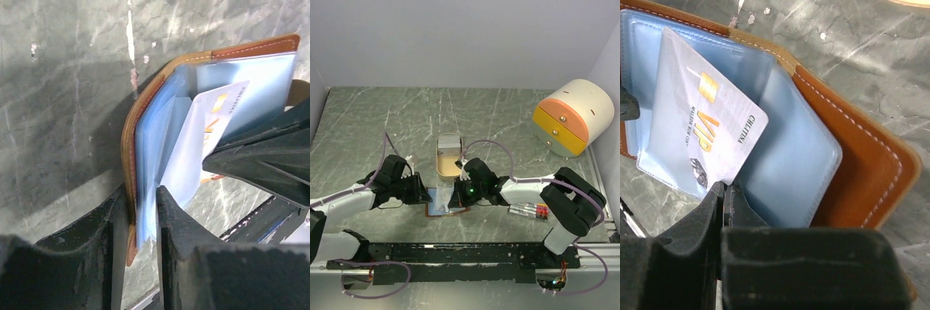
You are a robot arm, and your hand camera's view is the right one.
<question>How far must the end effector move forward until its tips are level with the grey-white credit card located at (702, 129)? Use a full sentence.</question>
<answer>The along-axis distance from the fingertips to the grey-white credit card located at (702, 129) works out to 0.007 m.</answer>
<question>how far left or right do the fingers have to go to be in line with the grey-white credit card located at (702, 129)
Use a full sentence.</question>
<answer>The left/right gap between the gripper fingers and the grey-white credit card located at (702, 129) measures 0.011 m to the left.</answer>
